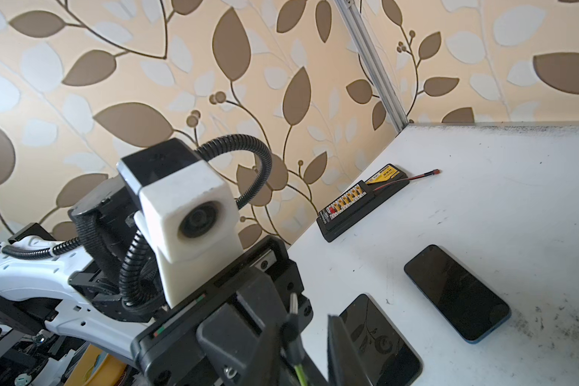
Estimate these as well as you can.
- the phone at (472, 307) span across (cm): 7
